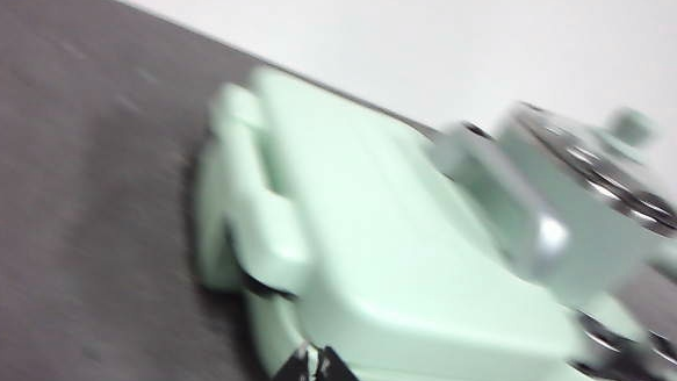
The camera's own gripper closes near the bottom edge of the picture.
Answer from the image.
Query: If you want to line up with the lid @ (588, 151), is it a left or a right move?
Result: right
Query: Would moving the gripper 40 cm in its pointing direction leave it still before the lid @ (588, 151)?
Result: no
